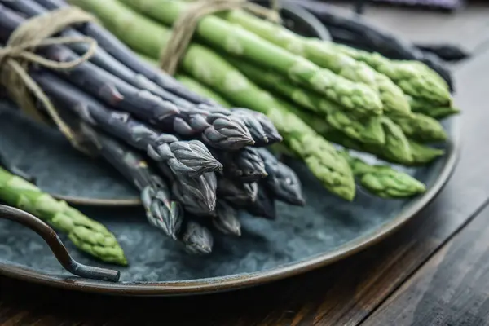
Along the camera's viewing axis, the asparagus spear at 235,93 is 19.3 inches out.
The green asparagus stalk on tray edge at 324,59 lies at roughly 18.9 inches from the camera.
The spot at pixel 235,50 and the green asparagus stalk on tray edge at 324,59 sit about 1.8 inches from each other.
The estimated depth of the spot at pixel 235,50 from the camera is 19.5 inches.
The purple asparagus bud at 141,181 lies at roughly 18.1 inches from the camera.
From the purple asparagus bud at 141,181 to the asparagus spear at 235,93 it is 2.7 inches.
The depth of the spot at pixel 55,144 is 20.4 inches.
